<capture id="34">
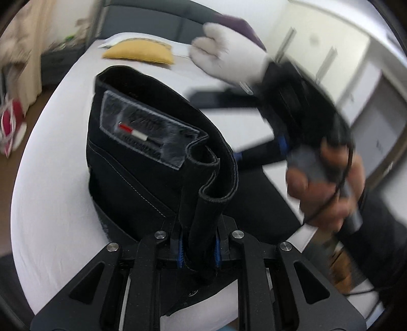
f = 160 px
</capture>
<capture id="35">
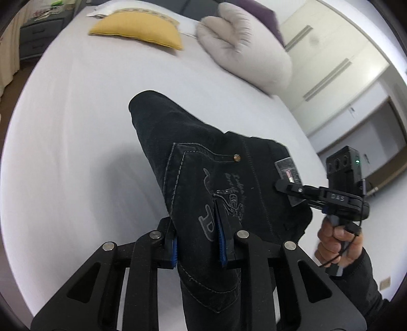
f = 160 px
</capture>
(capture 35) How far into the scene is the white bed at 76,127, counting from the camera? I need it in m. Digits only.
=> 0.142
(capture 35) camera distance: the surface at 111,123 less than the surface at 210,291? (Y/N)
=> N
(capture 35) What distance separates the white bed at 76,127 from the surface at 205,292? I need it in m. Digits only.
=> 0.207
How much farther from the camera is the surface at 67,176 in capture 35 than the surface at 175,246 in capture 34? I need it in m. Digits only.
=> 0.042
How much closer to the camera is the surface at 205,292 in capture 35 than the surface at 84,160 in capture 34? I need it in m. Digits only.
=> 0.153
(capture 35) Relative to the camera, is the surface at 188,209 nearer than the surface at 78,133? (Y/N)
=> Y
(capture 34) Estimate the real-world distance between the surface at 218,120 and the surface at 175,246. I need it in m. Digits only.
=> 0.454
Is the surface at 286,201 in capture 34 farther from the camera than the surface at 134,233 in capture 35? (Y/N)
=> Y
